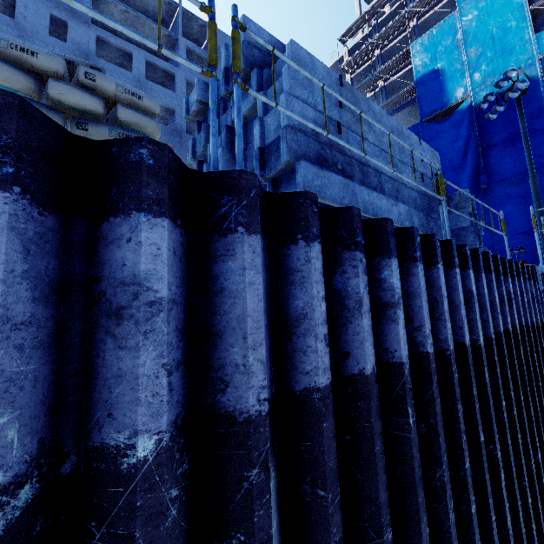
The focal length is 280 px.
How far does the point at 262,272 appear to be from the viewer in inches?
60.2

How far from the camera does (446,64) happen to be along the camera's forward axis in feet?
79.8

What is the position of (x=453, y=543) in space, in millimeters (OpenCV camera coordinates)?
(1537, 2303, 2358)

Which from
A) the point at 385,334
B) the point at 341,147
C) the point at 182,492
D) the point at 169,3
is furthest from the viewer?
the point at 169,3

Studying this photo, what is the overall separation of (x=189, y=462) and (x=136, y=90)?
8.91 feet

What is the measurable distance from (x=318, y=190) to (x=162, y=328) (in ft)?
7.53

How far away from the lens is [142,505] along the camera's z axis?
1.00 m

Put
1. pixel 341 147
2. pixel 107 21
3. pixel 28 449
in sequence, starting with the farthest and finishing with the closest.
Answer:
pixel 341 147, pixel 107 21, pixel 28 449

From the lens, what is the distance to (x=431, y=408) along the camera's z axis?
251cm

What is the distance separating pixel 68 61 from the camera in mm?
2203

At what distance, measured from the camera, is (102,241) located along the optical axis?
1137 millimetres

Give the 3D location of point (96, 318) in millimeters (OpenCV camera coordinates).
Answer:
(-690, 184, 1092)

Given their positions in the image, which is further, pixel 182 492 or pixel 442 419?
pixel 442 419

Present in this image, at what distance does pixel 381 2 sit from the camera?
30471mm

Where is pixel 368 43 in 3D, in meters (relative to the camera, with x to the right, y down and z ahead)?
(10.56, -25.06, 30.71)

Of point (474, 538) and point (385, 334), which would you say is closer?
point (385, 334)

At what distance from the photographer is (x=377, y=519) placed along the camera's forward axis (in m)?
1.82

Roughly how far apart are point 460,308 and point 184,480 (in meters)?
3.33

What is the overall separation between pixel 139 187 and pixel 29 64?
5.58 feet

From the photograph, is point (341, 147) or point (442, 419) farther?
point (341, 147)

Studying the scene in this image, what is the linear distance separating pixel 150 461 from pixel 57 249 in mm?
870

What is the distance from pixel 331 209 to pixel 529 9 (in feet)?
104

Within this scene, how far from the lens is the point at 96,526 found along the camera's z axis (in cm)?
99
